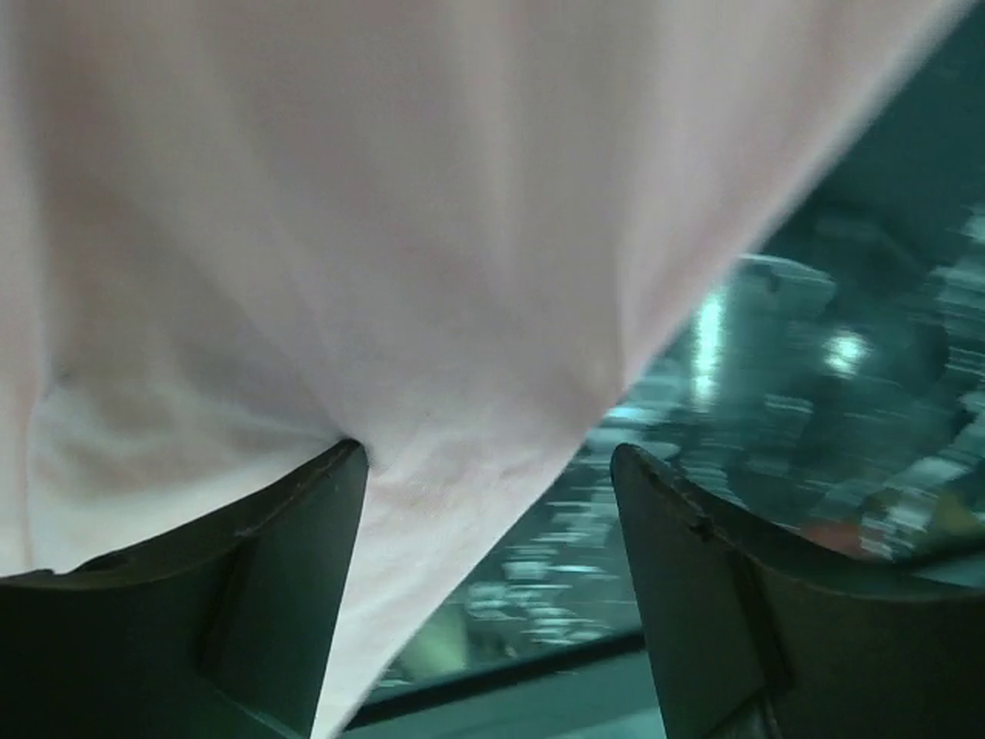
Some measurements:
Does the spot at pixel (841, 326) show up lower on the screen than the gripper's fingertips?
No.
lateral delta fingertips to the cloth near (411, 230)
Approximately 13 mm to the left.
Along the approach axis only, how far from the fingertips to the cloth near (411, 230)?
About 10 mm.
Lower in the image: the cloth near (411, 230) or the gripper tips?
The gripper tips are lower in the image.
